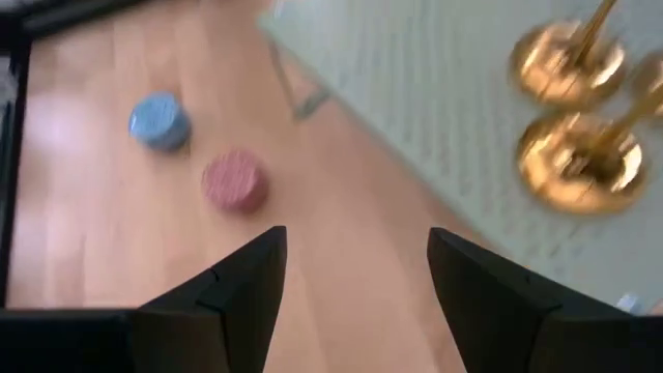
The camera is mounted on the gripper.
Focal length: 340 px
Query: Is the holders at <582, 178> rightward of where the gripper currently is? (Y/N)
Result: Y
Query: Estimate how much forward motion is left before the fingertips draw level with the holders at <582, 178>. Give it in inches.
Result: Around 3 inches forward.
